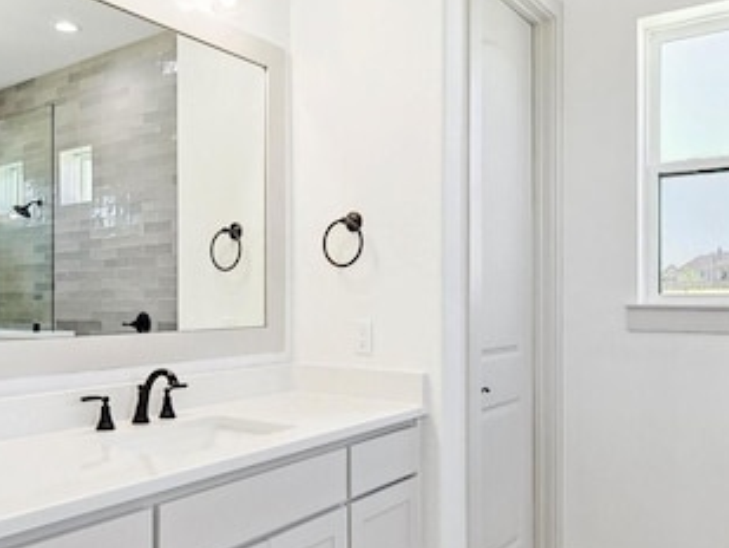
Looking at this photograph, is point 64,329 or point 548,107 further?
point 548,107

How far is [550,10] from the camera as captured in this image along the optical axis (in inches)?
118

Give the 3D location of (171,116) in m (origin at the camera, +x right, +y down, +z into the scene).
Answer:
(-0.59, -0.47, 2.13)

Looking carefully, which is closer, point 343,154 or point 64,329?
point 64,329

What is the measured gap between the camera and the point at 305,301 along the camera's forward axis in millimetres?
2451

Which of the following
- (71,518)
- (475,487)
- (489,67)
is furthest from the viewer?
(489,67)

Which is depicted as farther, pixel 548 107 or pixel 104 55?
pixel 548 107

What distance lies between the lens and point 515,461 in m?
2.86

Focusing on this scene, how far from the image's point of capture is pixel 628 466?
2.85m

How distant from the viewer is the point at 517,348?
9.53ft

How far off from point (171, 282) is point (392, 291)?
2.28 feet

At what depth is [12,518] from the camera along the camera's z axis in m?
1.01

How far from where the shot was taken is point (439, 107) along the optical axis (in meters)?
2.19

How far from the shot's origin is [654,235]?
2.93 meters

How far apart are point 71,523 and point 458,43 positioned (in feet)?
5.97

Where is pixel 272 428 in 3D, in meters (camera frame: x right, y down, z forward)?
(-0.25, 0.43, 1.87)

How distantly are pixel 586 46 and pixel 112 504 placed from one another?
8.78ft

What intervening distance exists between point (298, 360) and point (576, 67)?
1.73 metres

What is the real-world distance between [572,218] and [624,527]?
129 cm

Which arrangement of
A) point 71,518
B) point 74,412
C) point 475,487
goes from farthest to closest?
point 475,487 > point 74,412 > point 71,518

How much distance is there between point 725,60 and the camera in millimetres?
2853

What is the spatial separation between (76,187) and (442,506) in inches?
56.0

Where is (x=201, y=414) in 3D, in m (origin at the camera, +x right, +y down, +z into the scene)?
(-0.48, 0.42, 2.00)
